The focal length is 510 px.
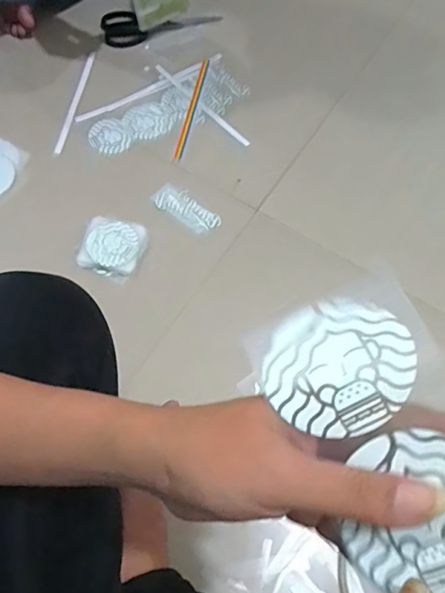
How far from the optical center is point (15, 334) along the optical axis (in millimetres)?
414

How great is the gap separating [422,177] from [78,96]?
551 mm

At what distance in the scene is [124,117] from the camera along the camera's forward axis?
816 mm

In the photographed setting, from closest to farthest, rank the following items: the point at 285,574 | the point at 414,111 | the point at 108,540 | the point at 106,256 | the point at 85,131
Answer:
the point at 108,540 < the point at 285,574 < the point at 106,256 < the point at 85,131 < the point at 414,111

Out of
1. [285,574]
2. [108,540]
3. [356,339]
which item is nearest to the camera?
[356,339]

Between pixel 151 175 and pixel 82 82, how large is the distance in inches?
8.49

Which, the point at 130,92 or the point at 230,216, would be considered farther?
the point at 130,92

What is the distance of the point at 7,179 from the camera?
74.0 cm

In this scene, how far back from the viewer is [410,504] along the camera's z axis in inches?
7.94

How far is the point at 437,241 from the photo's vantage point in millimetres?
746

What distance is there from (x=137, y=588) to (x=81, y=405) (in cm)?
29.1

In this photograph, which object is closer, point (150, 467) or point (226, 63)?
point (150, 467)

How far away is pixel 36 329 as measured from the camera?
417 millimetres

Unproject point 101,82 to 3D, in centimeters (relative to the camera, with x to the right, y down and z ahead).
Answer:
(-19.6, -34.3, 84.7)

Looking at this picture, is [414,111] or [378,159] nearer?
[378,159]

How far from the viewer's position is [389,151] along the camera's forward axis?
0.825 meters

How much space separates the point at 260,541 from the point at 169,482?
36.6 centimetres

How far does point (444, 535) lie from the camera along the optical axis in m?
0.206

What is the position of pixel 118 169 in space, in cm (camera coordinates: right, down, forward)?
(-15.9, -19.1, 79.3)

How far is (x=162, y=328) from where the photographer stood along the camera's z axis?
65.6cm

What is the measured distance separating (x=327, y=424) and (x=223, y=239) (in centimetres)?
50.8

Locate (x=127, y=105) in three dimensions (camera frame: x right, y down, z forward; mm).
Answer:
(-151, -299, 829)

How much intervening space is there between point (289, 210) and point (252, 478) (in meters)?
0.572
